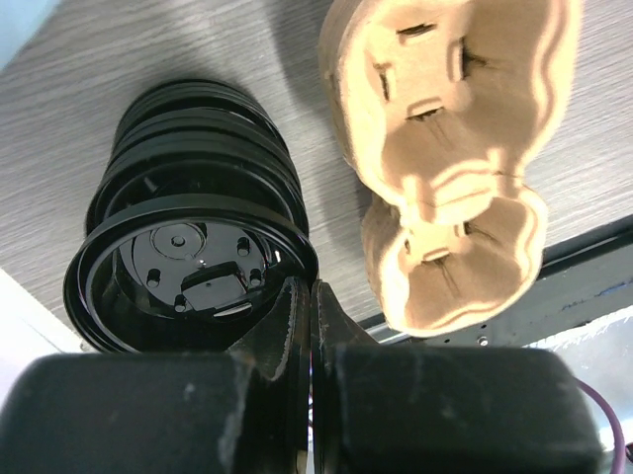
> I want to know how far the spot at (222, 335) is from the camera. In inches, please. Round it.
6in
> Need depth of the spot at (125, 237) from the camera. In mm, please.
126mm
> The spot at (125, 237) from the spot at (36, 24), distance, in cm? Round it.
13cm
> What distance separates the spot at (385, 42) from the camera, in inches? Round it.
7in
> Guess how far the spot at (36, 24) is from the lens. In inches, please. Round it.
7in
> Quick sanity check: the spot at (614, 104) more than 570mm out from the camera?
no
